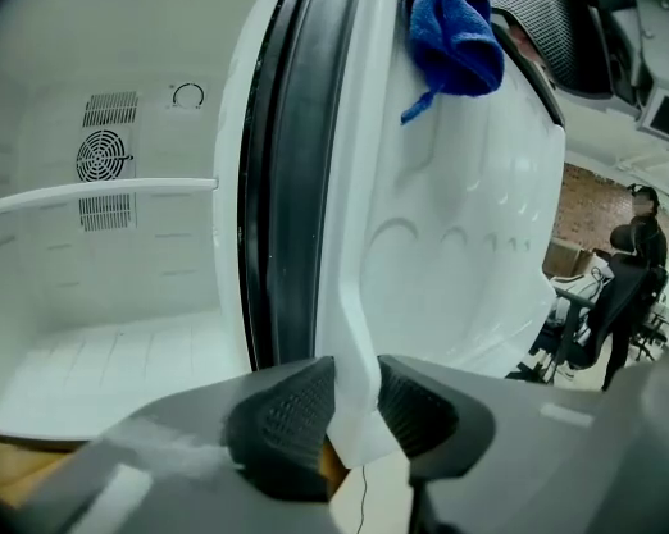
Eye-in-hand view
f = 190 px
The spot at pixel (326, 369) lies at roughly 101 millimeters from the camera.
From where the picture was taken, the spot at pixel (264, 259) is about 107 millimeters away.
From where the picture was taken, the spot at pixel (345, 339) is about 105 millimeters away.
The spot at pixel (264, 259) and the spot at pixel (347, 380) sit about 85 millimeters from each other.
